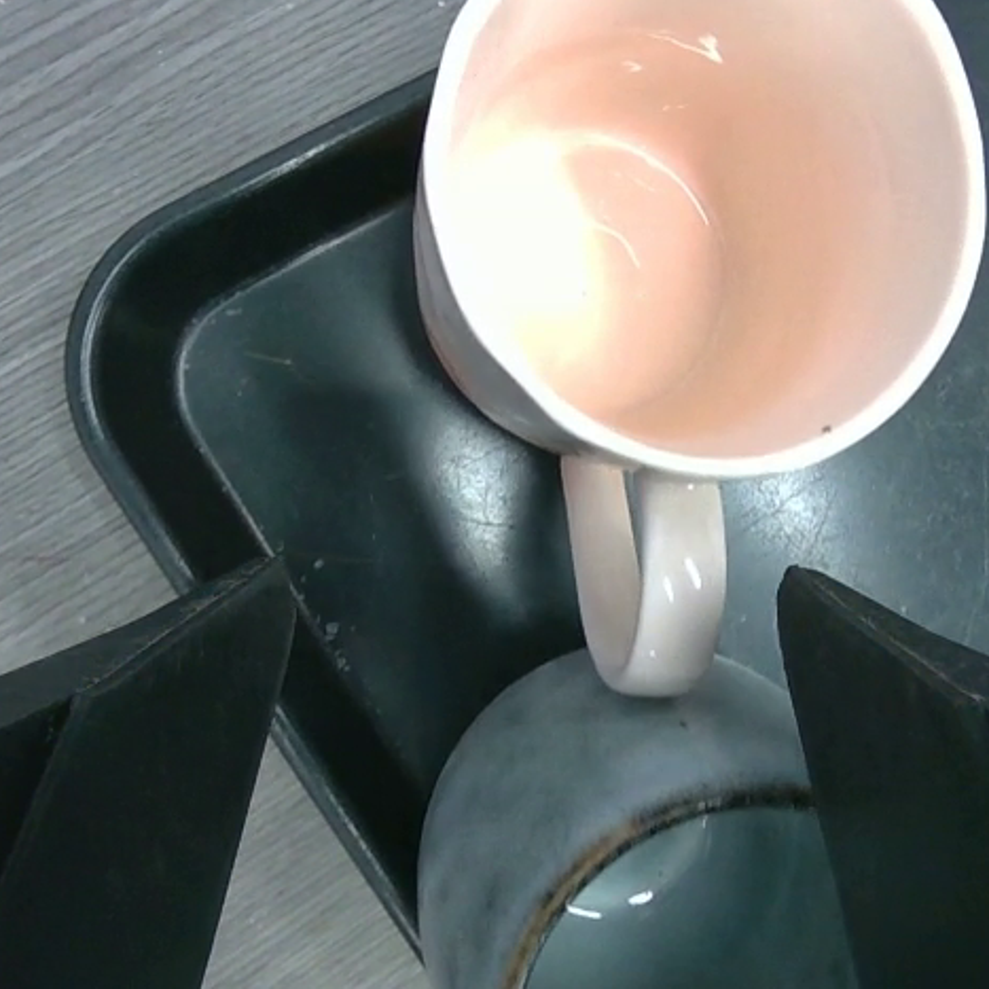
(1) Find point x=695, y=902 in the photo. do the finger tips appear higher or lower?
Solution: Higher
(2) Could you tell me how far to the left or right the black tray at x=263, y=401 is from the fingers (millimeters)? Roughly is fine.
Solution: Left 64 mm
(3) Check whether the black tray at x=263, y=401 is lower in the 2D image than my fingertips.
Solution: No
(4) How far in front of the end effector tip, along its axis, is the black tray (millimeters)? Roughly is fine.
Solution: About 55 mm
